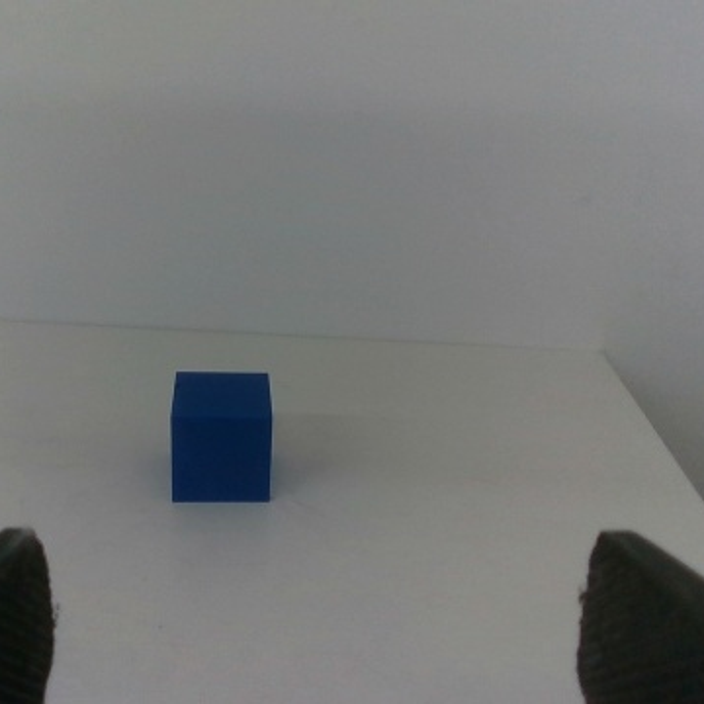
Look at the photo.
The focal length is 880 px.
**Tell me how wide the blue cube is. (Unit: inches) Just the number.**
1.9

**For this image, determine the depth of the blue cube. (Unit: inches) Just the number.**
17.1

